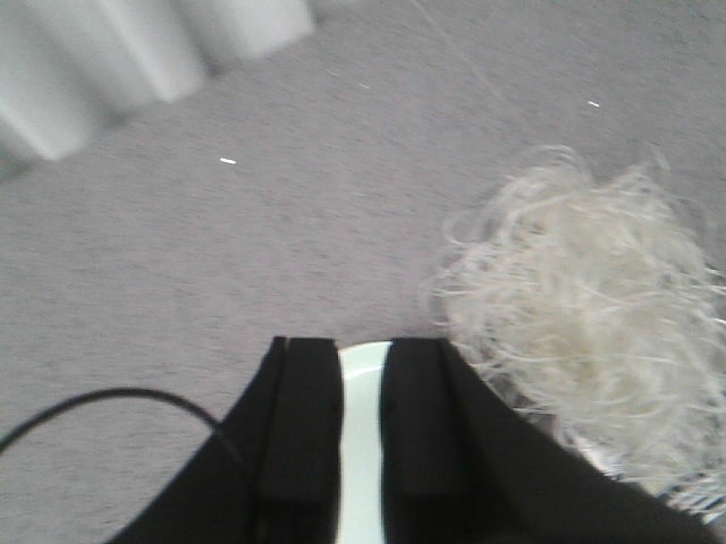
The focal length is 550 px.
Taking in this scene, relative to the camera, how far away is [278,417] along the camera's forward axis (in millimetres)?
86

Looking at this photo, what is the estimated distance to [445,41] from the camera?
544 mm

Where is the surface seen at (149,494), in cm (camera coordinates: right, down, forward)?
(-14.9, 17.2, 39.0)

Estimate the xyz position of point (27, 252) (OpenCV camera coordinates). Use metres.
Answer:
(-0.302, 0.005, 0.504)

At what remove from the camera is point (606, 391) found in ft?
1.113

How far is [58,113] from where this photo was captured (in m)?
0.532

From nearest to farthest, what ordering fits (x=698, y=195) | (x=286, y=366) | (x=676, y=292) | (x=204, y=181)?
(x=286, y=366)
(x=676, y=292)
(x=698, y=195)
(x=204, y=181)

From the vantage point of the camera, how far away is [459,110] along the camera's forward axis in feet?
1.649

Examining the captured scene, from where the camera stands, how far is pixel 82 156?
0.547 meters

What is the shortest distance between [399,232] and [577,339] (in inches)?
6.37

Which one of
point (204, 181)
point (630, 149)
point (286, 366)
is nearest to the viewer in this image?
point (286, 366)

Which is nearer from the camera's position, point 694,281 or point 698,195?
point 694,281

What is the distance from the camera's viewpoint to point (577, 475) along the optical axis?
0.220ft

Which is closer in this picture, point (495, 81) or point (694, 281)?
point (694, 281)

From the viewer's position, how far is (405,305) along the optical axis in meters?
0.425

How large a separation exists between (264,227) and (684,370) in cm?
32.5

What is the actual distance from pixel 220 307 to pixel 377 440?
0.539 ft

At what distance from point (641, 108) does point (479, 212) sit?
0.168 metres

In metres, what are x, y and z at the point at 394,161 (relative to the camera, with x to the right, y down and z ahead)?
(0.027, -0.075, 0.489)

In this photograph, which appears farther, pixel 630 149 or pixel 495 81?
pixel 495 81

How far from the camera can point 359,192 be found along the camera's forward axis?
0.479 metres

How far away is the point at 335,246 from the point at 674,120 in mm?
299

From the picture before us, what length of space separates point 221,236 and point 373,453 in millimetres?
223
